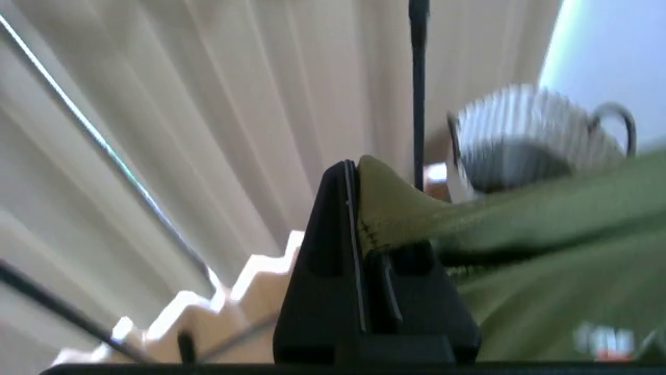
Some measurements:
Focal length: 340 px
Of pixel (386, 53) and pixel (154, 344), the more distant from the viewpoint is pixel (154, 344).
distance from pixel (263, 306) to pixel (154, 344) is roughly 35 centimeters
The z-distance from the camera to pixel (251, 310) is 109 centimeters.
